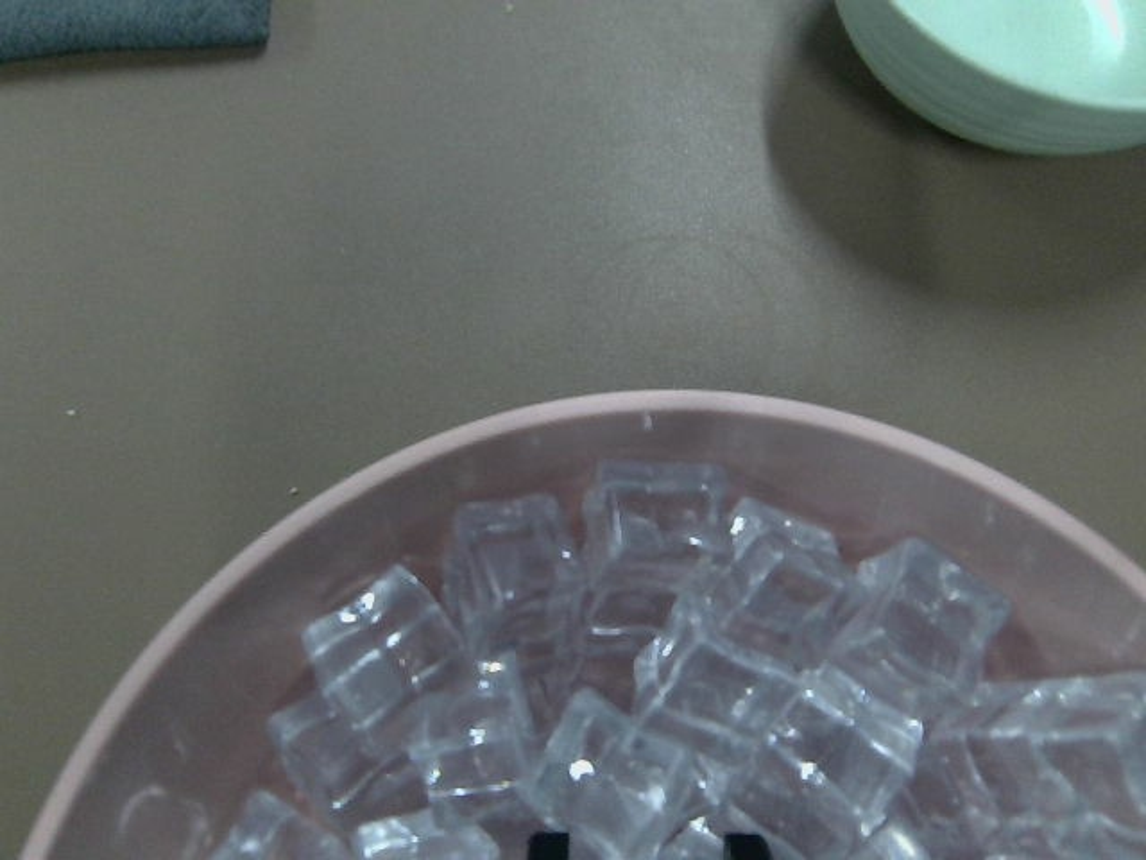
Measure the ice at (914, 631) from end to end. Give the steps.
Physical size ≈ 2.8 cm
Opposite edges: (881, 697), (950, 561)
Size in pixels = √((950 - 881)² + (697 - 561)²) = 153 px
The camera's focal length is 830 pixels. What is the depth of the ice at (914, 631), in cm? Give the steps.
Distance from the camera = focal length × physical size / size in pixels = 830 × 2.8 / 153 = 15.2 cm
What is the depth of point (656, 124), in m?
0.25
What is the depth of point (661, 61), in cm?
25.8
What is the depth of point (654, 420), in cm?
13.5
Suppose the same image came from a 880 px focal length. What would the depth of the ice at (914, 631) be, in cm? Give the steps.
Distance from the camera = focal length × physical size / size in pixels = 880 × 2.8 / 153 = 16.1 cm
